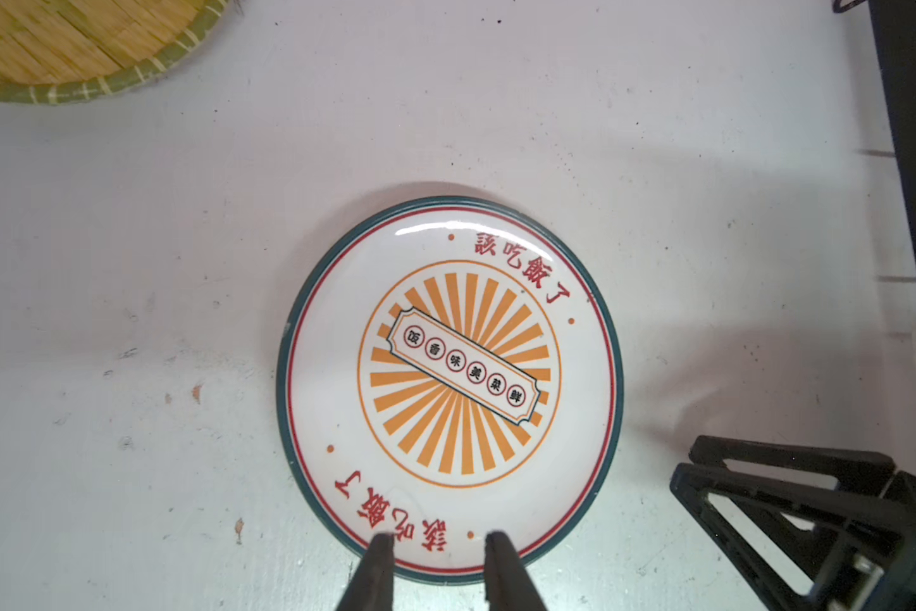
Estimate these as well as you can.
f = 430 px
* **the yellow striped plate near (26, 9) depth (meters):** 0.198
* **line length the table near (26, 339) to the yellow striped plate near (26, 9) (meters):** 0.144
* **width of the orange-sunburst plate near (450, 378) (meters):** 0.182
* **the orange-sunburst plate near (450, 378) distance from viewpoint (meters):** 0.230
